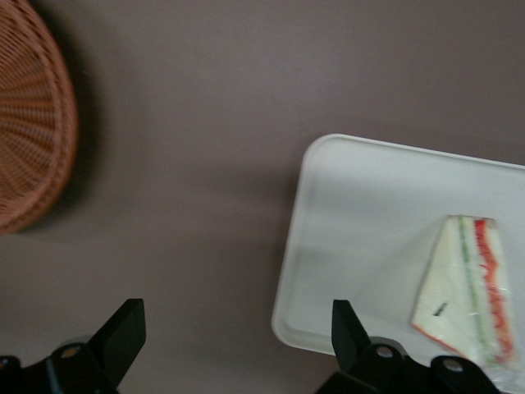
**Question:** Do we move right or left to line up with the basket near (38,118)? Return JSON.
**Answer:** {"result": "left"}

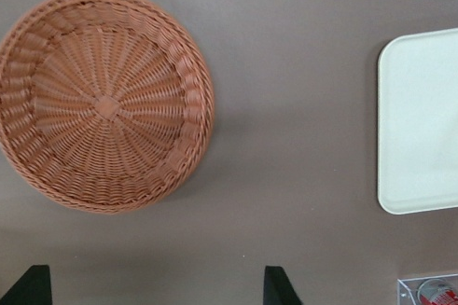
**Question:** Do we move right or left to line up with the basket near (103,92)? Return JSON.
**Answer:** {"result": "left"}

